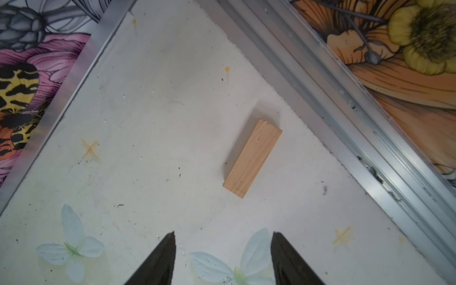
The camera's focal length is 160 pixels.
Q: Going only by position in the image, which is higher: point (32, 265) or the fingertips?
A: the fingertips
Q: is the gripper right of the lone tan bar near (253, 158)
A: no
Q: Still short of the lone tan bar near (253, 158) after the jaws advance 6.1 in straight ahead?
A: no
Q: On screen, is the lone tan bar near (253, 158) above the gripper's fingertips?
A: yes
